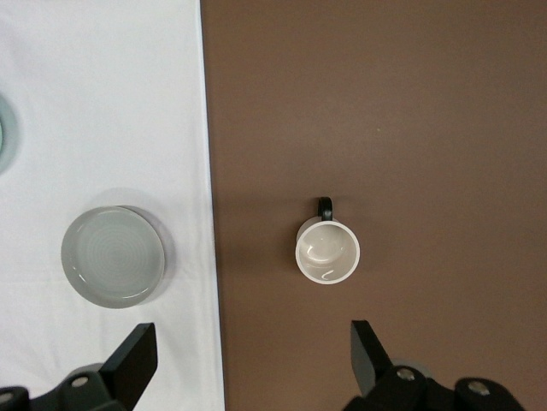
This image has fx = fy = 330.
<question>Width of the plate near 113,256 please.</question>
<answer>Roughly 0.183 m</answer>
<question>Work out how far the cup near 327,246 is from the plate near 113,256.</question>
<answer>Roughly 0.379 m</answer>
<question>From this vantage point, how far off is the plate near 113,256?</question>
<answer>Roughly 0.586 m</answer>
